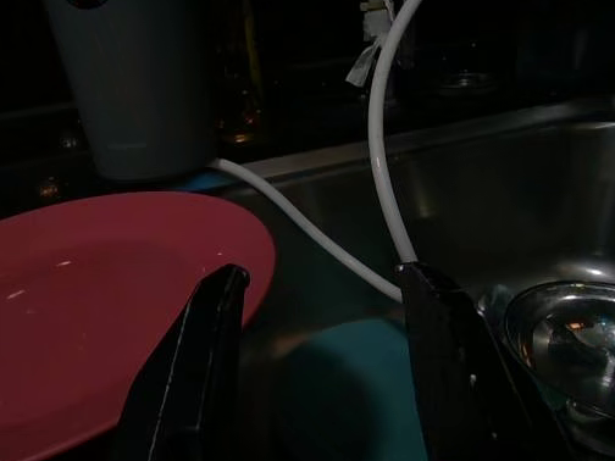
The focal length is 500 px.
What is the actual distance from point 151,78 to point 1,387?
25.2 centimetres

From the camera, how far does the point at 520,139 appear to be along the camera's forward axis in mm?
521

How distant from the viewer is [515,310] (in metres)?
0.463

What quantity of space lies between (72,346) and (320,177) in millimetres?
296

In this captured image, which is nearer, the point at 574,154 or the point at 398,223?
the point at 398,223

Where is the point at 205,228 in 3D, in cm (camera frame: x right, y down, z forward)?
(-5.7, -0.1, 28.3)

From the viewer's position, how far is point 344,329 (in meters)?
0.536

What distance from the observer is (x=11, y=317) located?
0.254 m

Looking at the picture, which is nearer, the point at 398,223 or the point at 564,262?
the point at 398,223

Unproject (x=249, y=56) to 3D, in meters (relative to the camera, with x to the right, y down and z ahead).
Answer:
(-0.053, -0.160, 0.457)

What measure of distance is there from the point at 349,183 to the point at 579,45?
12.15 inches

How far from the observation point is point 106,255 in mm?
295

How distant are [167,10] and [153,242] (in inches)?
7.32

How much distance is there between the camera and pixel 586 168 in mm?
542

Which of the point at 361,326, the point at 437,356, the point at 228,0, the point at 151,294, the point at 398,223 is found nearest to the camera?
the point at 437,356

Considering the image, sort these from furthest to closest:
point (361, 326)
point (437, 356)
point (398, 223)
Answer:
1. point (361, 326)
2. point (398, 223)
3. point (437, 356)

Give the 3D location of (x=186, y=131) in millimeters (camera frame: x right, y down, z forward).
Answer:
(-100, -82, 410)

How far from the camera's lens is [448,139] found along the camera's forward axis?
0.507m

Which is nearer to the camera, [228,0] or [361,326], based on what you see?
[228,0]

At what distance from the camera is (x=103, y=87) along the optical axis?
0.378m

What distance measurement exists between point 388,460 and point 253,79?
1.142ft

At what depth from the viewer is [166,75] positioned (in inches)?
15.15

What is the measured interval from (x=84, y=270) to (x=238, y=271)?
8.66 inches
